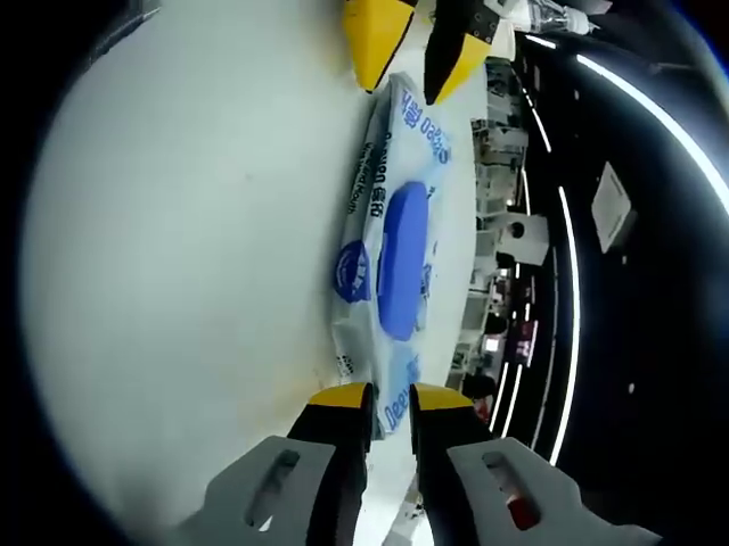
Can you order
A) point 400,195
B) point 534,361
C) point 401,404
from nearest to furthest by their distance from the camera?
point 400,195 → point 401,404 → point 534,361

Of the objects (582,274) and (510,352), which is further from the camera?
(582,274)

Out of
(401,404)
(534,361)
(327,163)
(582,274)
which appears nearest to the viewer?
(327,163)

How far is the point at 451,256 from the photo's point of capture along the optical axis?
43.4 cm

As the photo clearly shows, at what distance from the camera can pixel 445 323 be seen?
1.597 feet

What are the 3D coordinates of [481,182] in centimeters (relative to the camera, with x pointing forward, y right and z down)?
(375.4, 162.2, -164.1)

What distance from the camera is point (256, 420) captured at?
0.08 metres

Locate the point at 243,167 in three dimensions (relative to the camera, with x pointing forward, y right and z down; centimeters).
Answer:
(6.1, -4.6, -3.5)

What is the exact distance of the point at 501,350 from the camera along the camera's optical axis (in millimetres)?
2986

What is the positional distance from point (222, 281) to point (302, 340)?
4.9 cm

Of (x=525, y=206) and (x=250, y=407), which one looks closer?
(x=250, y=407)

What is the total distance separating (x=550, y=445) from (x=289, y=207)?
17.262 ft

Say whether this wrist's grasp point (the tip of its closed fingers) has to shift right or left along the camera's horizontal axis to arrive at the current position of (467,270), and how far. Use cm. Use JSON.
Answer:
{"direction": "right", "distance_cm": 25.3}

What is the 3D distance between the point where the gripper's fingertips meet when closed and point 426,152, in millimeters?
146

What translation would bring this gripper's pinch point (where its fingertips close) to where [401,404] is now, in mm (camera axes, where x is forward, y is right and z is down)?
(22, -2, 32)

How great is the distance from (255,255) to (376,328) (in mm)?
69

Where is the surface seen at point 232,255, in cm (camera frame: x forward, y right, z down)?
(6.5, -4.9, -0.7)

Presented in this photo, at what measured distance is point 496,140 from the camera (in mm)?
4242

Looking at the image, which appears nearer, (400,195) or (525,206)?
(400,195)

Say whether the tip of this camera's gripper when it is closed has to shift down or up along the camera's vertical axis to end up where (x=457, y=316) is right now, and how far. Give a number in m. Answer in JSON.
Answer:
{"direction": "down", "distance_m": 0.060}

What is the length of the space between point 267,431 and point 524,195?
5.78 metres

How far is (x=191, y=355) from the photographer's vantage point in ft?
0.17

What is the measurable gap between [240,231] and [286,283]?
2.9 centimetres

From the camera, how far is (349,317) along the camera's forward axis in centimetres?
11.2

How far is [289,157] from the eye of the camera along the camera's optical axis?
0.08 meters

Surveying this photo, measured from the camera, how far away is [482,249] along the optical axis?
9.192 feet

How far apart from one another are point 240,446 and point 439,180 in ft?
0.72
